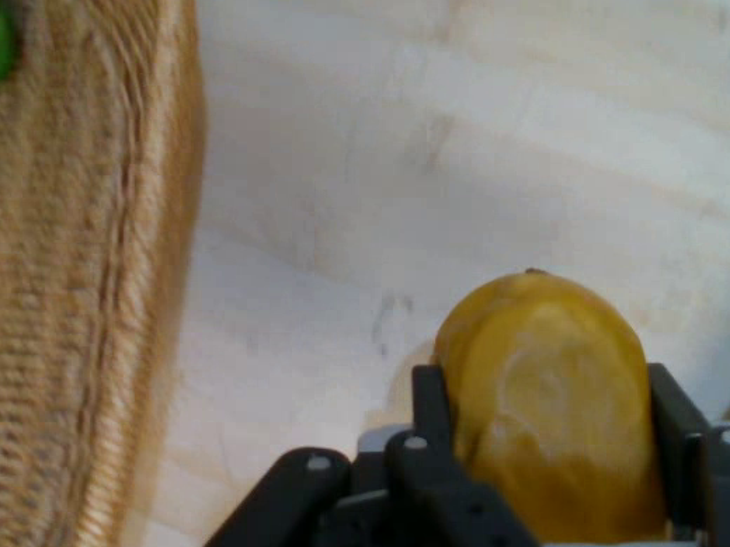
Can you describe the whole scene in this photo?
A black gripper holds a rounded, yellow-orange fruit-like object at the lower right, above a pale surface. A woven tan basket or similar item runs along the left side, with a bit of something bright green at the left edge near the top.
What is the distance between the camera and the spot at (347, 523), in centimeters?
The picture puts the spot at (347, 523) at a depth of 13.3 cm.
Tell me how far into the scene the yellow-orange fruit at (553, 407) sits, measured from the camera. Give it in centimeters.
The picture puts the yellow-orange fruit at (553, 407) at a depth of 16.0 cm.
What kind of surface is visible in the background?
It is a pale, whitish surface that looks like wood, with faint streaks and marks.
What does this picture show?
It shows a black gripper grasping a yellow-orange, fruit-like object beside a woven tan item on a pale surface.
